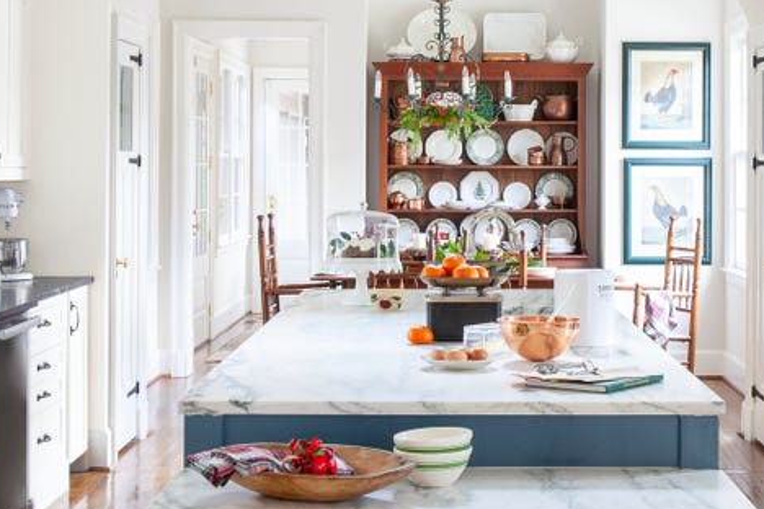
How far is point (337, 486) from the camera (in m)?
2.359
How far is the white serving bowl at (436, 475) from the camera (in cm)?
247.5
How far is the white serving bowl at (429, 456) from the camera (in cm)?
246.3
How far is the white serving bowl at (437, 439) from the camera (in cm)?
250.2
